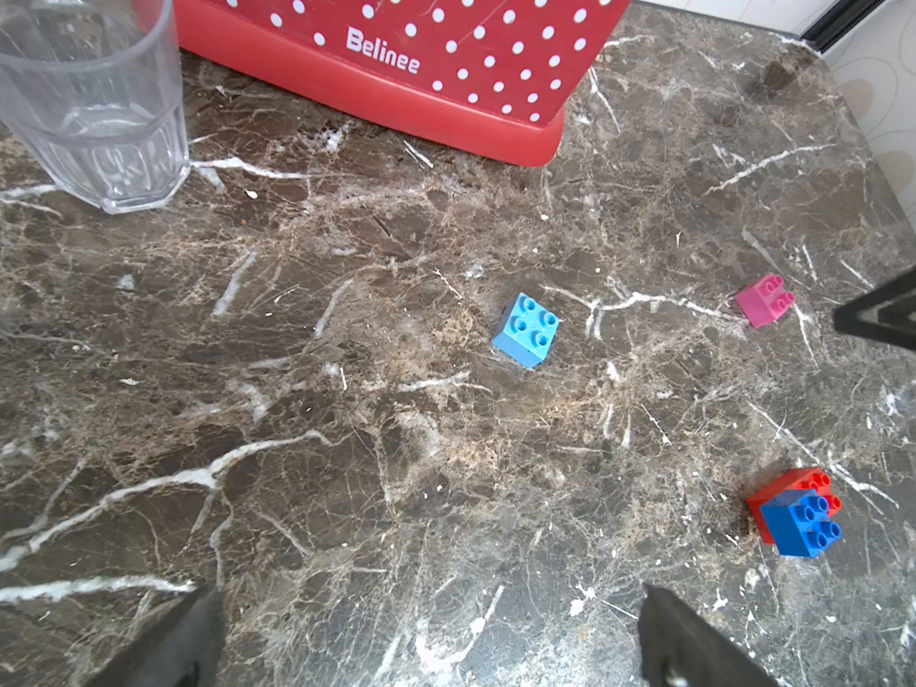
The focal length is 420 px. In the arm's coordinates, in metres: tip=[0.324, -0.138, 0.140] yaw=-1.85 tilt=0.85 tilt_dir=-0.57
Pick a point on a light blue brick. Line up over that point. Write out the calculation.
Light blue brick: at (525, 328)
Going straight down, the gripper lands at: (351, 568)
Offset right in the picture ≈ 0.098 m
Offset up in the picture ≈ 0.128 m
Picture right, in the arm's axes = (cos(yaw), sin(yaw)) = (cos(-1.85), sin(-1.85)) = (-0.276, -0.961)
Picture up, in the arm's axes = (-sin(yaw), cos(yaw)) = (0.961, -0.276)
Move = offset right · picture right + offset up · picture up = 0.098 · (-0.276, -0.961) + 0.128 · (0.961, -0.276) = (0.096, -0.130) m
Target = tip + move = (0.324, -0.138) + (0.096, -0.130) = (0.420, -0.268) m
Distance to move = √(0.096² + (-0.130)²) = 0.162 m
Lined up to begin with (within 0.02 m)? 0.162 ≥ 0.02, so no
